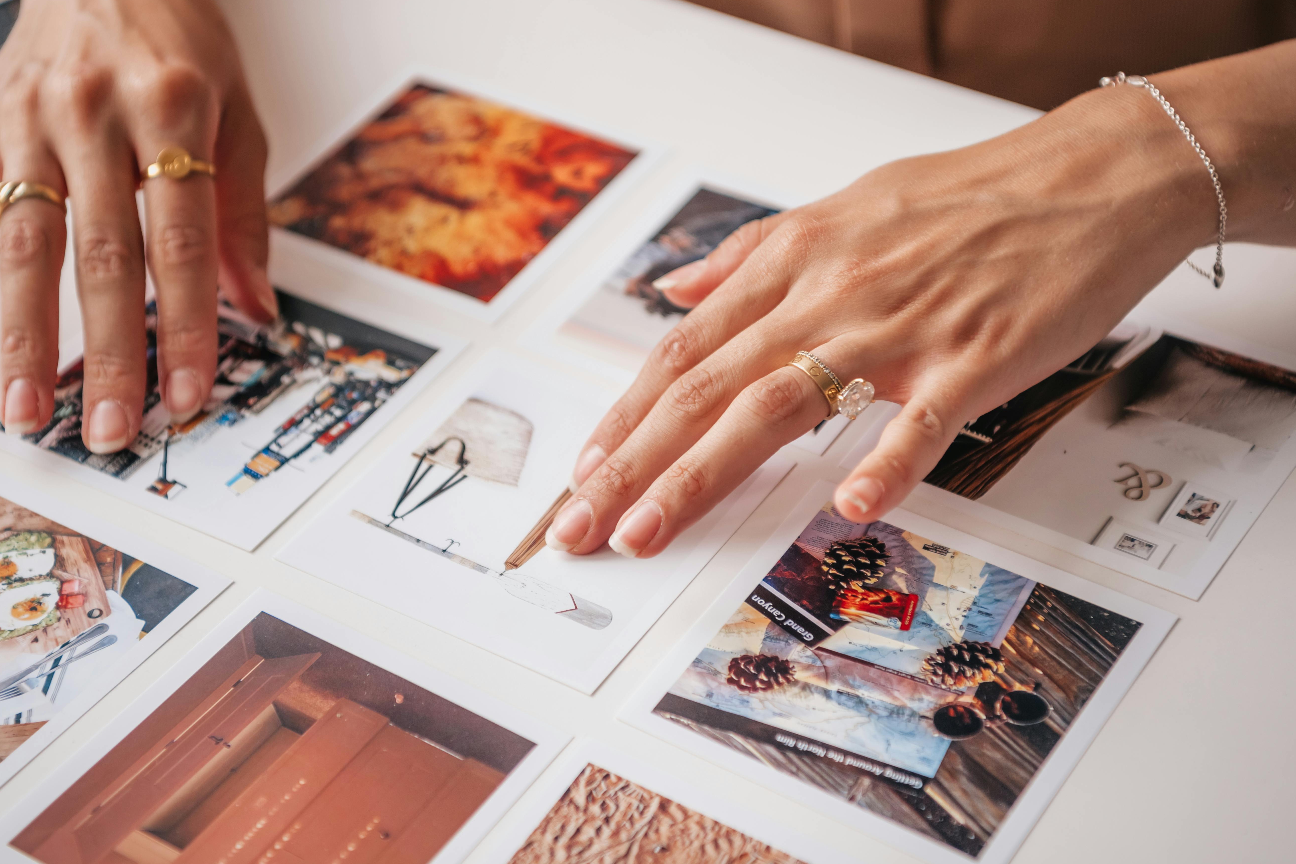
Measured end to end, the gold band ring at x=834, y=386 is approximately 20 millimetres.
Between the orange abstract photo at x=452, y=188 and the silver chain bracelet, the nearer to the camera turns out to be the silver chain bracelet.
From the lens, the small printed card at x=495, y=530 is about 351 millimetres away.
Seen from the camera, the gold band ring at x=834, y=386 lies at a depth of 350 millimetres.
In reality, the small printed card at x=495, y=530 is 81 millimetres wide.
